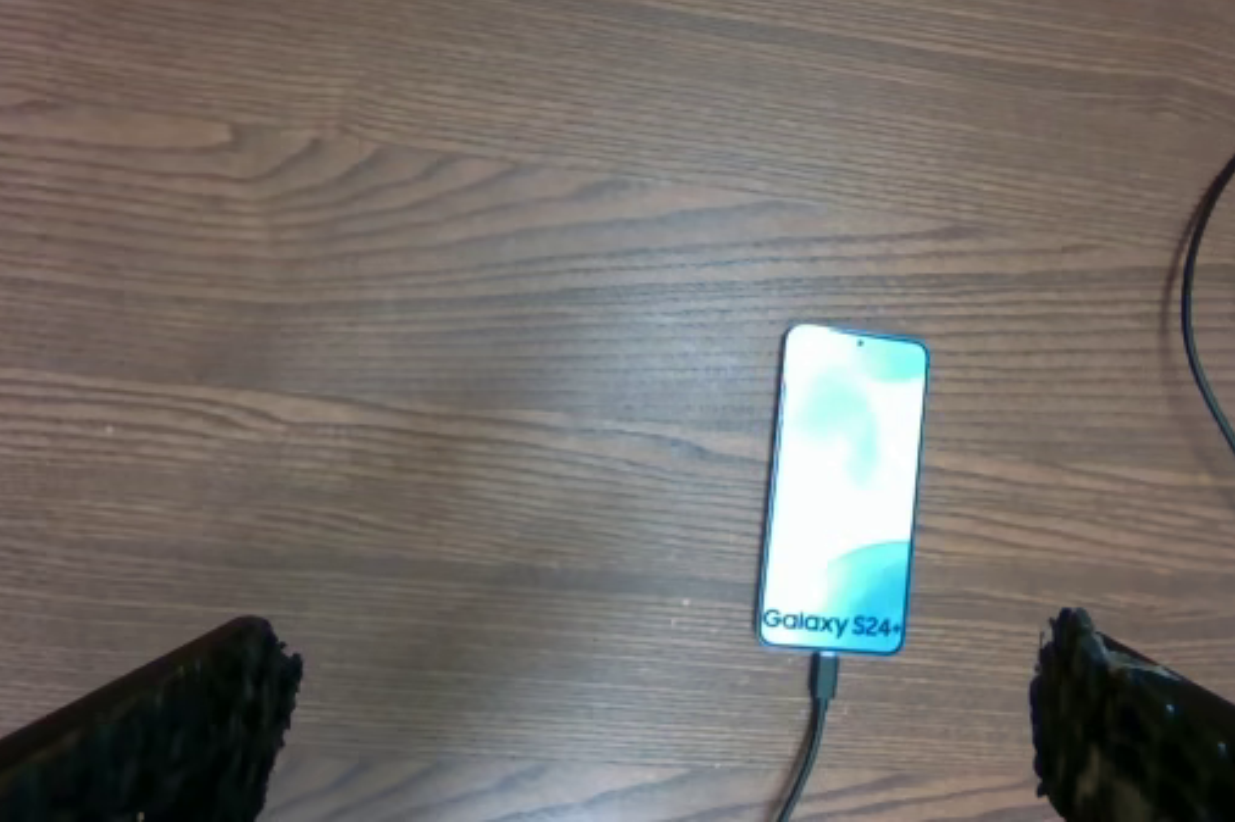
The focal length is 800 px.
Q: What's the z-distance of the phone at pixel (853, 371) from the camera? Tell me briefly.
A: Estimated at 400 mm.
Q: Does a 100 mm opening suffice to grasp the phone at pixel (853, 371) across its width? (Y/N)
A: Y.
Q: Please, the length of the phone at pixel (853, 371)? Tell me briefly.
A: About 158 mm.
